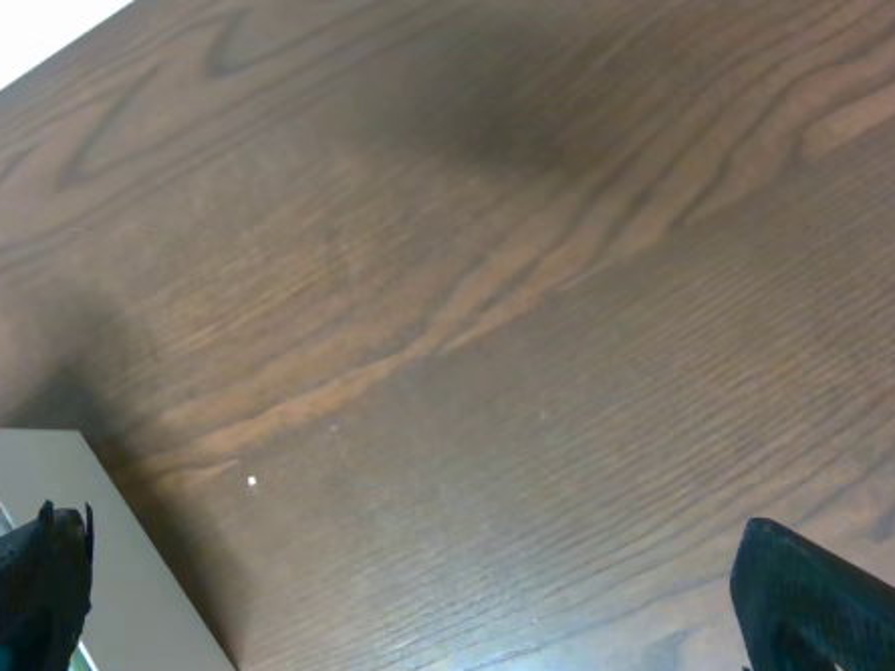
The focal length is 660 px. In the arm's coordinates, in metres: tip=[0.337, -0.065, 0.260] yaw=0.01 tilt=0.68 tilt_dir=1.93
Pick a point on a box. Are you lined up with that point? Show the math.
Box: at (9, 468)
Where the gripper would land if lowered straight down: (545, 492)
Offset right in the picture ≈ -0.280 m
Offset up in the picture ≈ 0.010 m
Picture right, in the arm's axes = (cos(yaw), sin(yaw)) = (cos(0.01), sin(0.01)) = (1.000, 0.010)
Picture up, in the arm's axes = (-sin(yaw), cos(yaw)) = (-0.010, 1.000)
Move = offset right · picture right + offset up · picture up = -0.280 · (1.000, 0.010) + 0.010 · (-0.010, 1.000) = (-0.280, 0.007) m
Target = tip + move = (0.337, -0.065) + (-0.280, 0.007) = (0.057, -0.058) m
Length of the move = √((-0.280)² + 0.007²) = 0.280 m
Lined up (within 0.02 m)? 0.280 ≥ 0.02, so no
